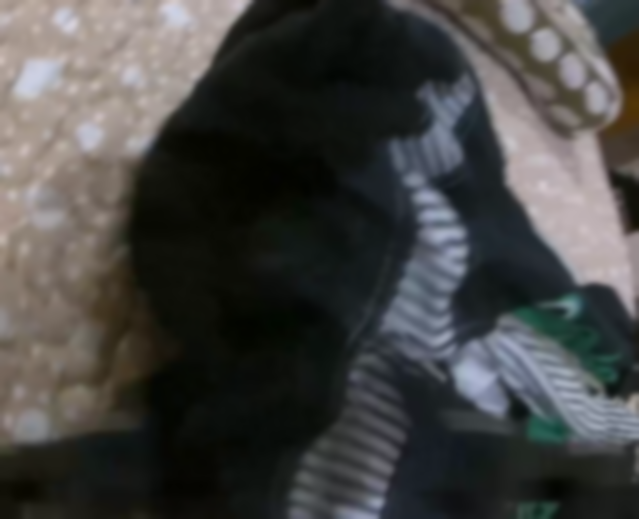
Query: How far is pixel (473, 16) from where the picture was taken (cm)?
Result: 30.1
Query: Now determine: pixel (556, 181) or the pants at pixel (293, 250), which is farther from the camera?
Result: pixel (556, 181)
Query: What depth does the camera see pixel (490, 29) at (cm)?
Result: 31.2
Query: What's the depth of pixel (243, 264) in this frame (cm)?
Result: 8.5
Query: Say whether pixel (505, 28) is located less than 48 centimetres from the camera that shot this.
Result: Yes.
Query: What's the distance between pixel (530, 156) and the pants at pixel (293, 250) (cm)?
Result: 33.9
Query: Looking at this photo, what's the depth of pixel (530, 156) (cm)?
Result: 34.0
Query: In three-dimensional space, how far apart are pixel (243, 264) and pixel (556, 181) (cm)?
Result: 39.1
